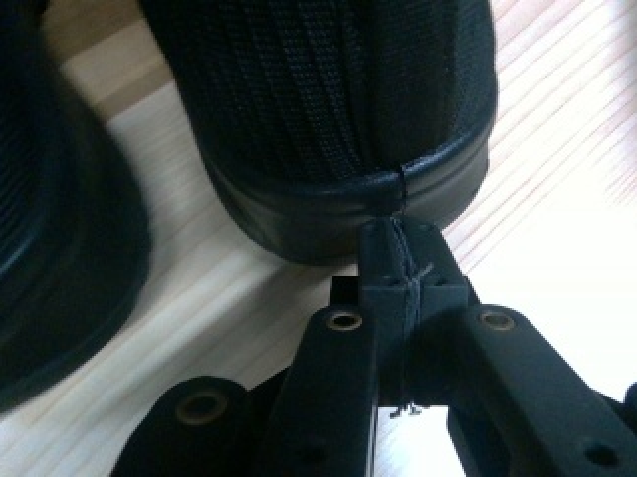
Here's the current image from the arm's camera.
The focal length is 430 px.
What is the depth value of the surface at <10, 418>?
12.8 cm.
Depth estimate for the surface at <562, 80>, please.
16.2 cm.
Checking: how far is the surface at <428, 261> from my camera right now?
8.4 cm.
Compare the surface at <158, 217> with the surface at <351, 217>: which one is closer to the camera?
The surface at <351, 217>.
